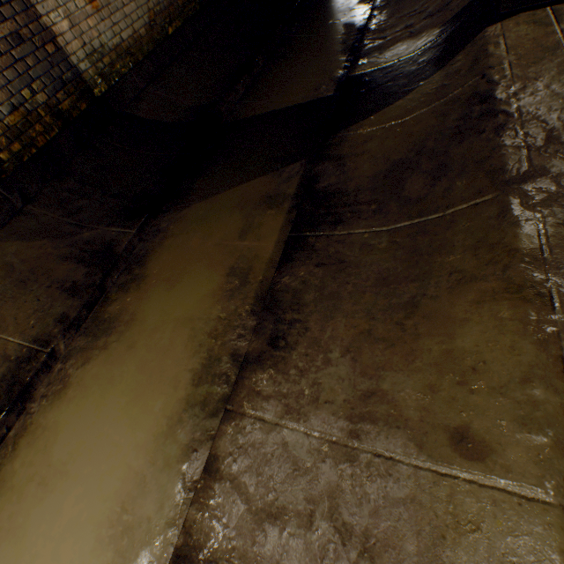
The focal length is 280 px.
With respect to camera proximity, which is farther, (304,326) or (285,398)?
(304,326)

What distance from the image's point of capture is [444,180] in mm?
1723

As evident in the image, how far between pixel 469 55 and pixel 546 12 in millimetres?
591

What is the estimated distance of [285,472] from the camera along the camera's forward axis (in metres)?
1.27

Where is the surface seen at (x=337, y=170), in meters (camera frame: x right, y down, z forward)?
(0.47, -0.94, 2.38)

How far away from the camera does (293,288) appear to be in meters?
1.84

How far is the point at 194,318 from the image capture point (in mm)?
2117

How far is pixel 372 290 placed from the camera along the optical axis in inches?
62.9

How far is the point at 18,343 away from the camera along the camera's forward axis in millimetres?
2324

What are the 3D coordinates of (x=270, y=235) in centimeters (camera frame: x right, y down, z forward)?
(-9, -39, 238)

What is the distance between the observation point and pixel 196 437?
1.62m

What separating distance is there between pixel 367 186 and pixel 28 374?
2914 millimetres

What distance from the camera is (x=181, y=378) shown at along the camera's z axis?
1865mm

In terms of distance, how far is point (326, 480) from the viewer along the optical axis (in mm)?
1182

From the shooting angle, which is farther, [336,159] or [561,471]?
[336,159]

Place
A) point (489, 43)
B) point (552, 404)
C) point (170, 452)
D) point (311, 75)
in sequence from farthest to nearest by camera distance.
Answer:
point (311, 75)
point (489, 43)
point (170, 452)
point (552, 404)

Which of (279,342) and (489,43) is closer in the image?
(279,342)

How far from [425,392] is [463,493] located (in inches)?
13.2

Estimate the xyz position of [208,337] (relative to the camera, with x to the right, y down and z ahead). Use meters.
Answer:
(-0.52, 0.39, 1.99)

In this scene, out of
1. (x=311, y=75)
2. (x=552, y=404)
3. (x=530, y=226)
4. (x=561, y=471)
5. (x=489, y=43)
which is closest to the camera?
(x=561, y=471)

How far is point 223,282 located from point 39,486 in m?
1.70

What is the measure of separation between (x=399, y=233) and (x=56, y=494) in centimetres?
258

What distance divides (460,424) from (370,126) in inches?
97.6
